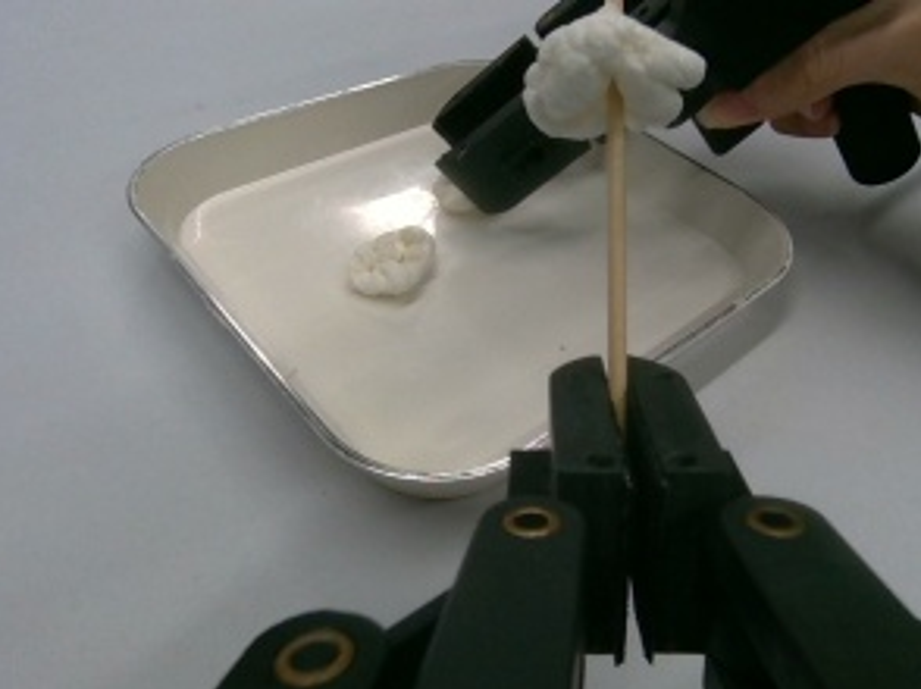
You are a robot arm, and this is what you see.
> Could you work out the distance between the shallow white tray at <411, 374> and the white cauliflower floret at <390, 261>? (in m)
0.036
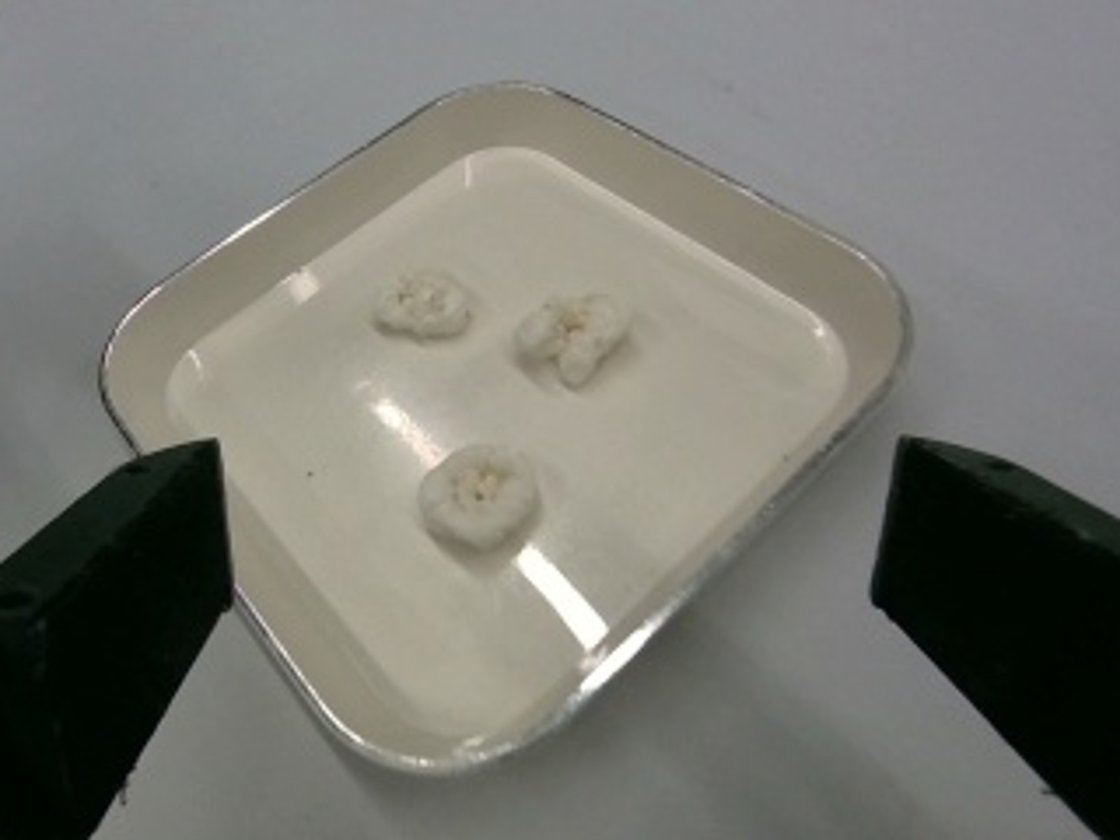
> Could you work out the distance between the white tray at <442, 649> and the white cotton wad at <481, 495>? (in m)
0.033
